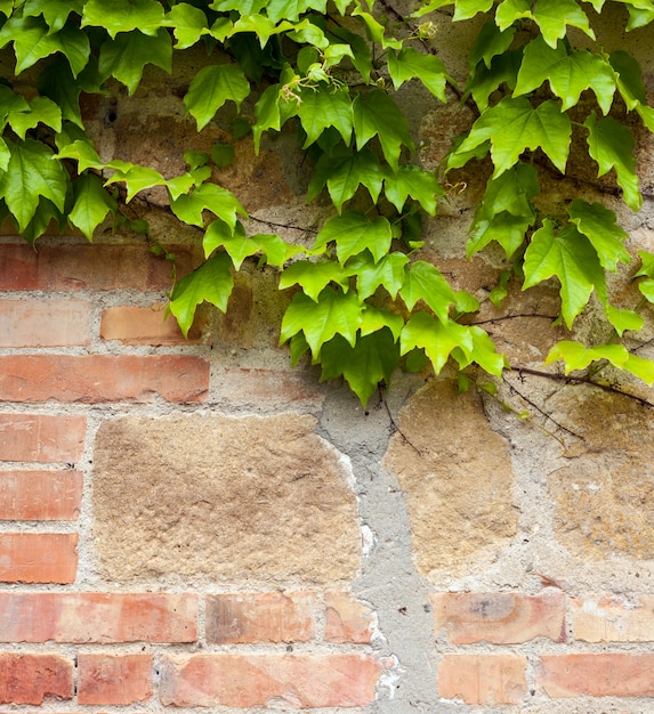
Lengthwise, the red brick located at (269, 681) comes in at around 0.23 m.
